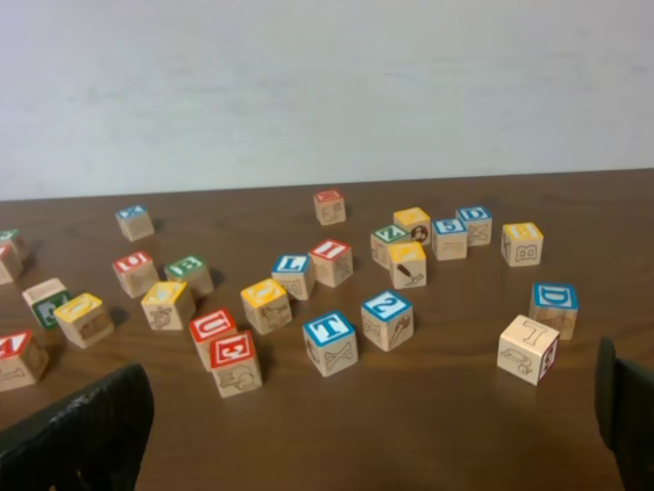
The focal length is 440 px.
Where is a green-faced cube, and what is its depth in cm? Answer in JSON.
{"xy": [391, 236], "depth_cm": 42.9}
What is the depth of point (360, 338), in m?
0.354
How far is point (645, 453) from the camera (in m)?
0.083
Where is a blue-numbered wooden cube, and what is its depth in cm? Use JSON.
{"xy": [555, 295], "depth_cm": 33.6}
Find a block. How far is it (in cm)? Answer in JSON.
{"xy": [527, 340], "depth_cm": 29.8}
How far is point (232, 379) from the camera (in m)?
0.308
